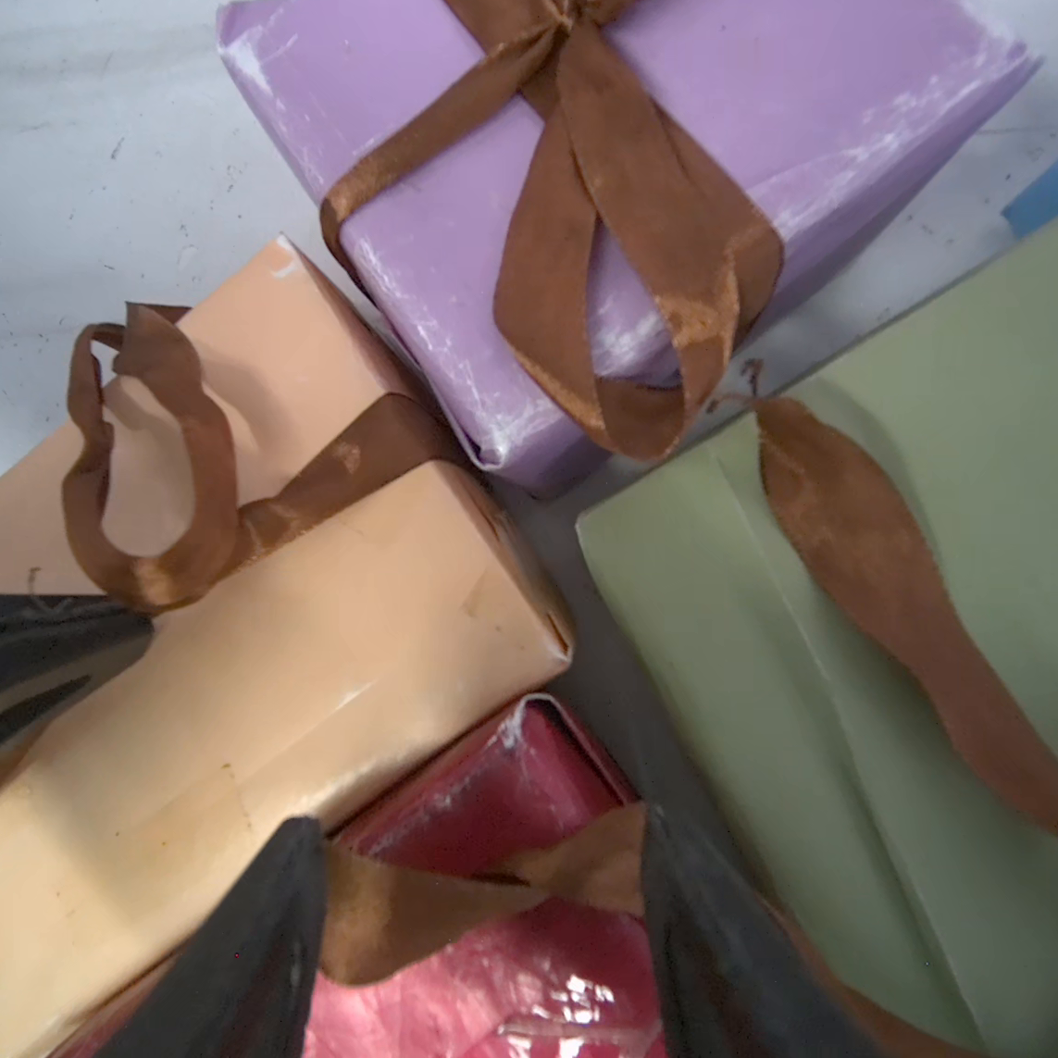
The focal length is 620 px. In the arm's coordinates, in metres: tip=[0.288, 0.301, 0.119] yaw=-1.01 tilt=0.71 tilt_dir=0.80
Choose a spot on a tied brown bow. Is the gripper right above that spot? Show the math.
Tied brown bow: pixel (619, 168)
Where the gripper would land: (507, 808)
Gap right in the image ≈ 0.026 m
Gap up in the image ≈ 0.117 m
Image right, in the arm's axes = (cos(yaw), sin(yaw)) = (cos(-1.01), sin(-1.01)) = (0.532, -0.847)
Image up, in the arm's axes = (-sin(yaw), cos(yaw)) = (0.847, 0.532)
Move = gap right × image right + gap up × image up = 0.026 × (0.532, -0.847) + 0.117 × (0.847, 0.532) = (0.113, 0.040) m
New position = tip + move = (0.288, 0.301) + (0.113, 0.040) = (0.401, 0.341) m
Length of the move = √(0.113² + 0.040²) = 0.120 m
Lined up (within 0.02 m)? 0.120 ≥ 0.02, so no
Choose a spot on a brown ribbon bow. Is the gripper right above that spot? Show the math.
Brown ribbon bow: pixel (397, 434)
Where the gripper would land: (507, 808)
Gap right in the image ≈ -0.027 m
Gap up in the image ≈ 0.074 m
Image right, in the arm's axes = (cos(yaw), sin(yaw)) = (cos(-1.01), sin(-1.01)) = (0.532, -0.847)
Image up, in the arm's axes = (-sin(yaw), cos(yaw)) = (0.847, 0.532)
Move = gap right × image right + gap up × image up = -0.027 × (0.532, -0.847) + 0.074 × (0.847, 0.532) = (0.048, 0.062) m
New position = tip + move = (0.288, 0.301) + (0.048, 0.062) = (0.336, 0.363) m
Length of the move = √(0.048² + 0.062²) = 0.078 m
Lined up (within 0.02 m)? 0.078 ≥ 0.02, so no
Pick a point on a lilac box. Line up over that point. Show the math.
Lilac box: pixel (829, 68)
Where the gripper would land: (507, 808)
Gap right in the image ≈ 0.068 m
Gap up in the image ≈ 0.135 m
Image right, in the arm's axes = (cos(yaw), sin(yaw)) = (cos(-1.01), sin(-1.01)) = (0.532, -0.847)
Image up, in the arm's axes = (-sin(yaw), cos(yaw)) = (0.847, 0.532)
Move = gap right × image right + gap up × image up = 0.068 × (0.532, -0.847) + 0.135 × (0.847, 0.532) = (0.151, 0.014) m
New position = tip + move = (0.288, 0.301) + (0.151, 0.014) = (0.439, 0.315) m
Length of the move = √(0.151² + 0.014²) = 0.152 m
Lined up already (within 0.02 m)? 0.152 ≥ 0.02, so no
